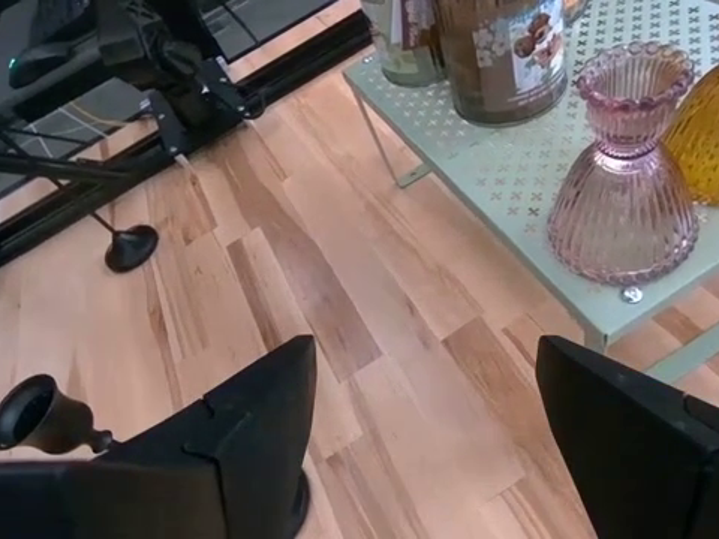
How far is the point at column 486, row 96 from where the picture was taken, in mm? roughly 292 millimeters
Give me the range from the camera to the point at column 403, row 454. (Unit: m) roughly 0.347 meters
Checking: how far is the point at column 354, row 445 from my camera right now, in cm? roughly 36.4 centimeters
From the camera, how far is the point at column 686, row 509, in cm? roughly 5.9 centimeters
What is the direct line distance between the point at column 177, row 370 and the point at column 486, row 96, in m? roughly 0.367 meters
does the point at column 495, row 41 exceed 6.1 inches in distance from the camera yep
